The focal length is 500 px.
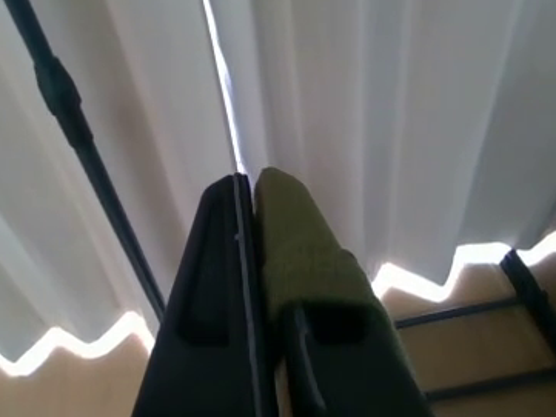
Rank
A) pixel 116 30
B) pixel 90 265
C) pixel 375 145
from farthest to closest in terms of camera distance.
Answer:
pixel 90 265
pixel 375 145
pixel 116 30

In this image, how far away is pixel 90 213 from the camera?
932 millimetres

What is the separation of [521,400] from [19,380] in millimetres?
1133

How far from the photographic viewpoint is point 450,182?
0.973 metres

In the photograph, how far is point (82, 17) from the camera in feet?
2.081

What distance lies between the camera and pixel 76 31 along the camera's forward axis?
2.100 feet

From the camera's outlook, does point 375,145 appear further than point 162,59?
Yes

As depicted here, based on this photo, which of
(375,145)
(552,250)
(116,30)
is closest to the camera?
(116,30)

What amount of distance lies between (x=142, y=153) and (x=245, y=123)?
0.632 ft

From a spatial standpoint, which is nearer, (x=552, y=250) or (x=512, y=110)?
(x=512, y=110)

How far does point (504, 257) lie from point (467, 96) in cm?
57.6

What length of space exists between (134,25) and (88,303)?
69.9cm

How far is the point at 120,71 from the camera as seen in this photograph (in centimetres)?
71.9

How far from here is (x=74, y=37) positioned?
642 millimetres

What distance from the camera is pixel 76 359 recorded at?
1.202 meters

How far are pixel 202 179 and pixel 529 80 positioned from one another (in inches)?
21.58

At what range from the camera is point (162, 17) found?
642 mm

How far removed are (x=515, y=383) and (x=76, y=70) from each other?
1027 mm

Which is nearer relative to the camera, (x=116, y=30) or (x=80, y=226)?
(x=116, y=30)

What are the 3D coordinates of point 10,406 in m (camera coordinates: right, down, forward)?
(-0.645, 0.481, 1.133)

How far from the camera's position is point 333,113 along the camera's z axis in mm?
803

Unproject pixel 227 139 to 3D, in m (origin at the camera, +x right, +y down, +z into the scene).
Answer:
(-0.080, -0.109, 0.789)

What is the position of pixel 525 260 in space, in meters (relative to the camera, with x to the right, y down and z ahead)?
(0.577, 0.124, 1.253)
